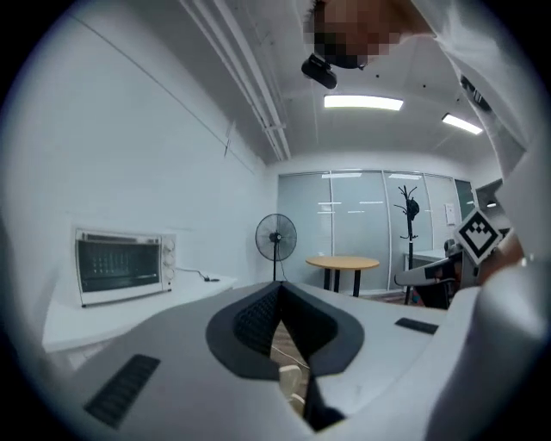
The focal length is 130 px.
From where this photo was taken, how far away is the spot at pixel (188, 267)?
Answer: I'd say 0.98 m.
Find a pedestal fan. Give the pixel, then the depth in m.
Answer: (276, 238), 2.04 m
